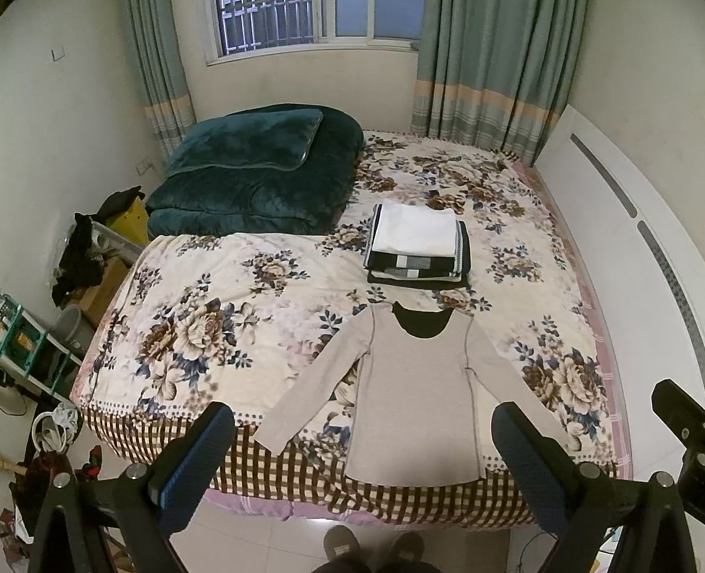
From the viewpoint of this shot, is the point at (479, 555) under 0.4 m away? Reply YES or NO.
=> NO.
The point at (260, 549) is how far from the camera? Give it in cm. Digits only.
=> 78.1
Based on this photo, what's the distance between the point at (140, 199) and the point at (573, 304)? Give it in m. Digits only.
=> 2.306
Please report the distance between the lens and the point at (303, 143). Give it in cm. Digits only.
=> 111.6
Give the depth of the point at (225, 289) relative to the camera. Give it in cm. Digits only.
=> 92.2
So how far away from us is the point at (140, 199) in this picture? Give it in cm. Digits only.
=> 160.6
